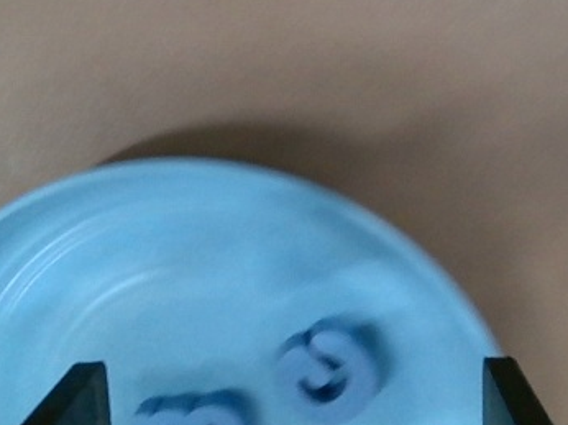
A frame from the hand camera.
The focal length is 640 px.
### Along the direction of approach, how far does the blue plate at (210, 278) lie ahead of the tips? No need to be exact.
~4 centimetres.

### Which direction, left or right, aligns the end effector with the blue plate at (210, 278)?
Left.

